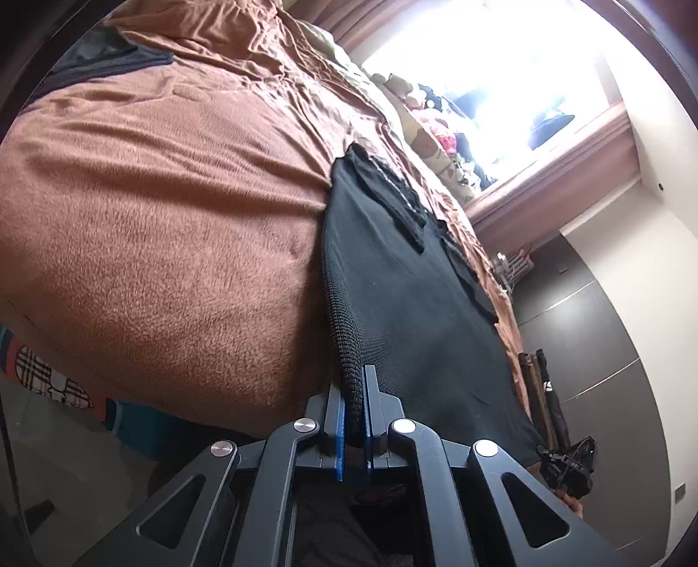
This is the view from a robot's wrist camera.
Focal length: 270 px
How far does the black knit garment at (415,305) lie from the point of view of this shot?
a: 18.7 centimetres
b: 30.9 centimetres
b
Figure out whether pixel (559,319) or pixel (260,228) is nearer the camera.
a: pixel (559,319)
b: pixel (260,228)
b
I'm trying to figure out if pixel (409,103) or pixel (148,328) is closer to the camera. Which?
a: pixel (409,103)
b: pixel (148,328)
b
